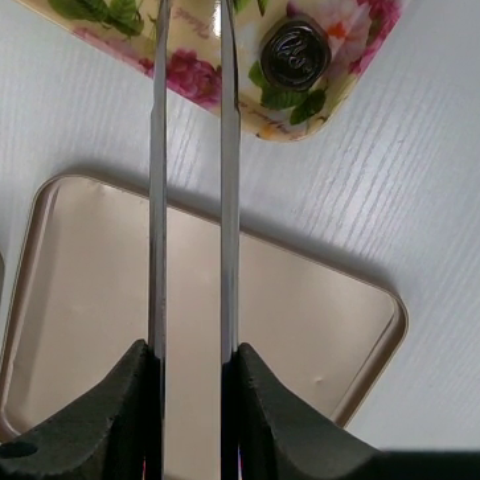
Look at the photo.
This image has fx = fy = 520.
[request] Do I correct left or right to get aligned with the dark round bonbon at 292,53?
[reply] right
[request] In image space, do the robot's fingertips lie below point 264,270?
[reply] yes
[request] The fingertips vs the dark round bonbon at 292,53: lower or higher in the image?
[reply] lower
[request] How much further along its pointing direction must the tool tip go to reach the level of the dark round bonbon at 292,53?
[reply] ~0.107 m
